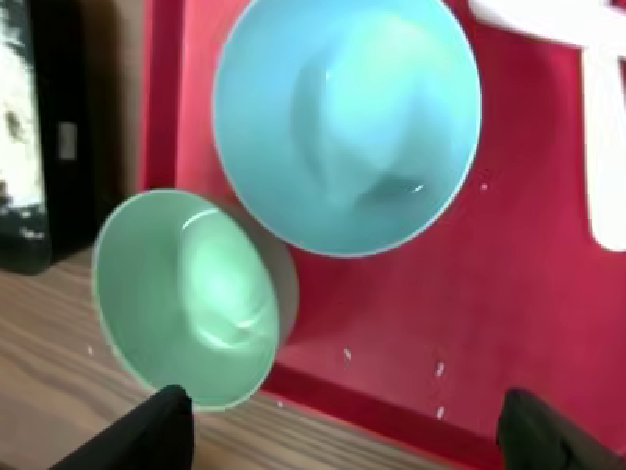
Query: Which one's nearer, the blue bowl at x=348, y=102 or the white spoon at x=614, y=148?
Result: The white spoon
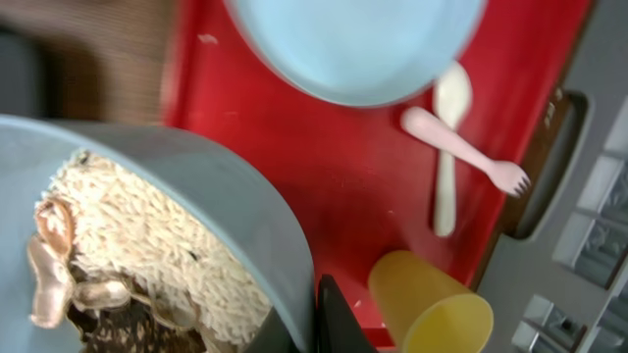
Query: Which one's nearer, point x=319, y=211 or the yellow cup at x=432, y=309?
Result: The yellow cup at x=432, y=309
